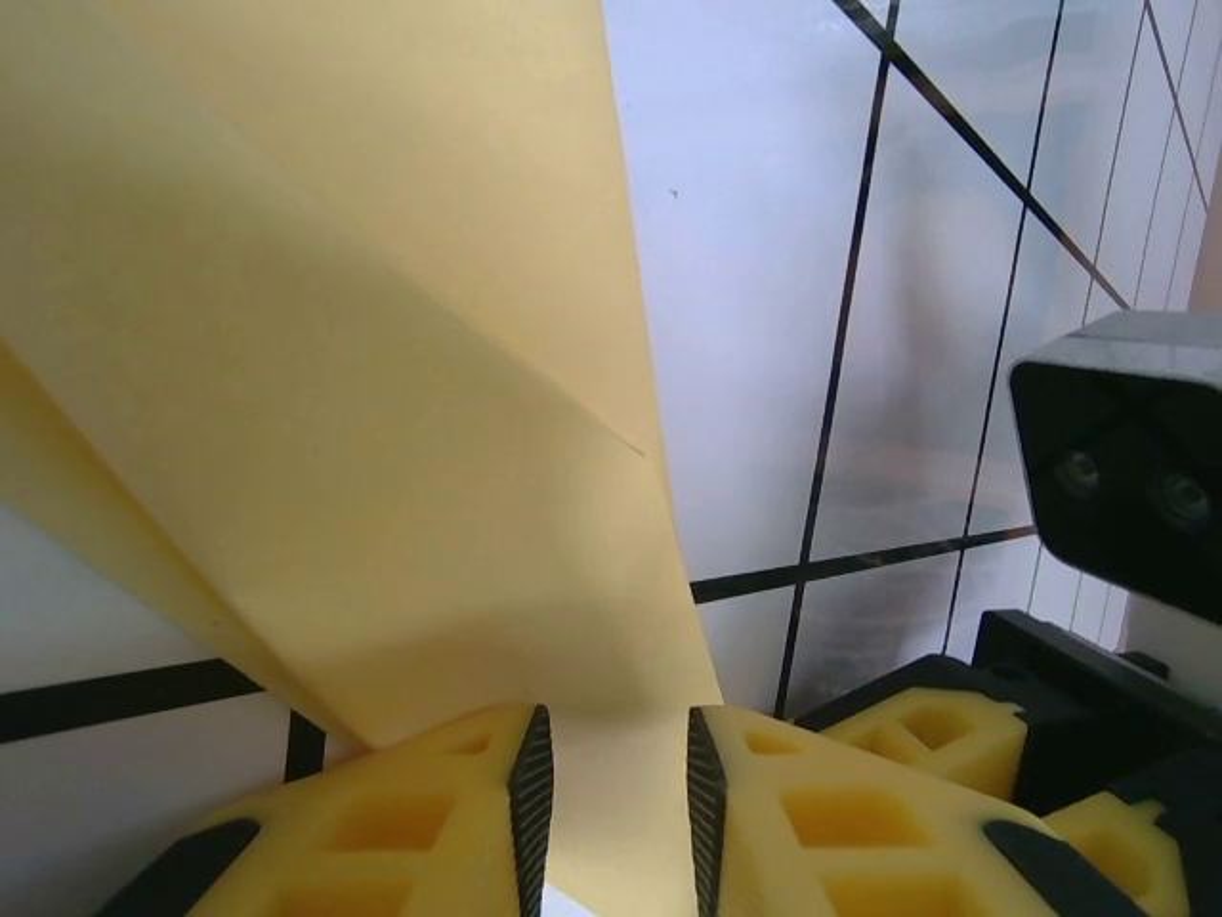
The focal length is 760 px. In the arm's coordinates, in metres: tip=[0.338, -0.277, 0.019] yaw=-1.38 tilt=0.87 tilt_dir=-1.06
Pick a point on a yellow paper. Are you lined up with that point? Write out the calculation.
Yellow paper: pixel (417, 501)
Where the gripper would land, going straight down: (572, 715)
Offset right in the image: about -0.021 m
Offset up in the image: about 0.034 m
Image right, in the arm's axes = (cos(yaw), sin(yaw)) = (cos(-1.38), sin(-1.38)) = (0.190, -0.982)
Image up, in the arm's axes = (-sin(yaw), cos(yaw)) = (0.982, 0.190)
Move = offset right * image right + offset up * image up = -0.021 * (0.190, -0.982) + 0.034 * (0.982, 0.190) = (0.029, 0.027) m
Goal = tip + move = (0.338, -0.277) + (0.029, 0.027) = (0.367, -0.250) m
Length of the move = sqrt(0.029^2 + 0.027^2) = 0.040 m
Lined up (within 0.02 m)? 0.040 >= 0.02, so no
